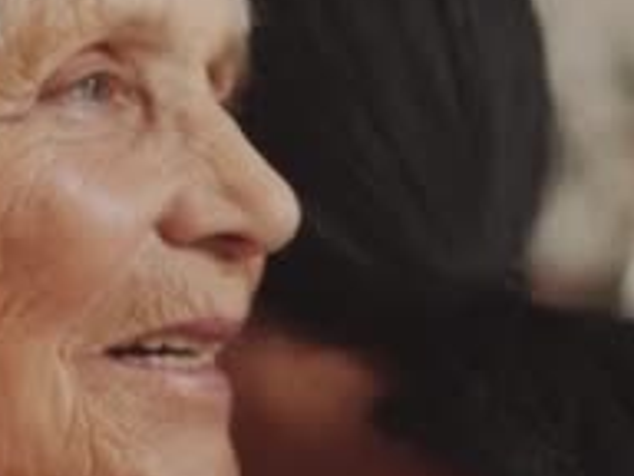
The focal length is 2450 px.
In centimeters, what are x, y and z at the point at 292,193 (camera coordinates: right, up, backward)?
(-1, 2, -104)

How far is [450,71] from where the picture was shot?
3.69 ft

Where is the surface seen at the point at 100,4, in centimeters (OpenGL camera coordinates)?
(-9, 9, -98)

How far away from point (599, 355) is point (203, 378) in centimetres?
18

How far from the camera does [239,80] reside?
1097mm

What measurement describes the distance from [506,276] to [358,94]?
4.7 inches

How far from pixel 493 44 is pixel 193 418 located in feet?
0.81

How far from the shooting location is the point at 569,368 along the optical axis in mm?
1056

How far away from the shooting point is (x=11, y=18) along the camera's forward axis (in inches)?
38.1

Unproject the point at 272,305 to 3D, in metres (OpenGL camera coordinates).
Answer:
(-0.02, -0.03, -1.14)

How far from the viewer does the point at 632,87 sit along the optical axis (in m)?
5.33

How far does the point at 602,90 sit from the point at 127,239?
175 inches

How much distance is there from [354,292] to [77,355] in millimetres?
183

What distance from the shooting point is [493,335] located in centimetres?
109

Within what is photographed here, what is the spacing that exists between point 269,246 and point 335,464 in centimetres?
16

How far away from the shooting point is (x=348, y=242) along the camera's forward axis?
1.12 m

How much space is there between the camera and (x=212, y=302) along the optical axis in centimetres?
99

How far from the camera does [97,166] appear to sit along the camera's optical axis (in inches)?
38.8
